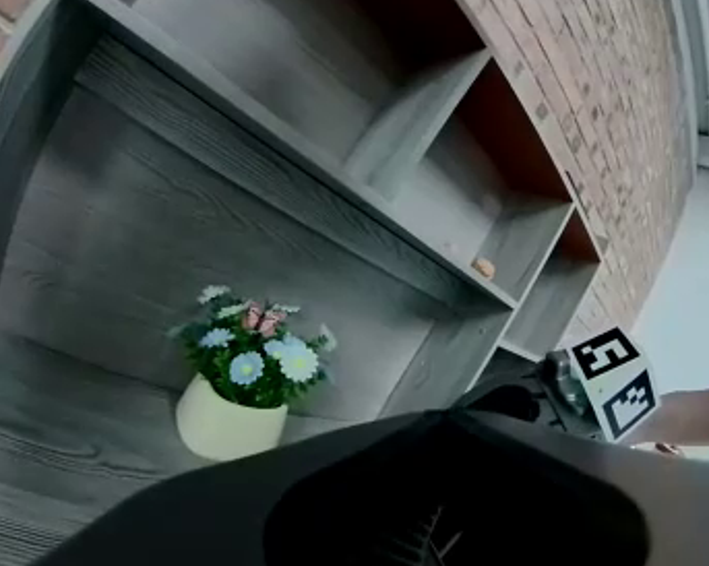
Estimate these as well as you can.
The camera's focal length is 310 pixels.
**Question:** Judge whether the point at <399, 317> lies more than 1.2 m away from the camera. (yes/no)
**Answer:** No.

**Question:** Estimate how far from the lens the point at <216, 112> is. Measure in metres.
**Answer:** 0.294 m.

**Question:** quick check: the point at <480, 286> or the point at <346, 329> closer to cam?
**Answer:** The point at <480, 286>.

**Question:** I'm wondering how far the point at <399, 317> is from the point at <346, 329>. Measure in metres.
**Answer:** 0.097 m.

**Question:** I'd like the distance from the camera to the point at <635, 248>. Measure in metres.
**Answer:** 0.999 m.

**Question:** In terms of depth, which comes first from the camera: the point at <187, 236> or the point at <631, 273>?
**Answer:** The point at <187, 236>.

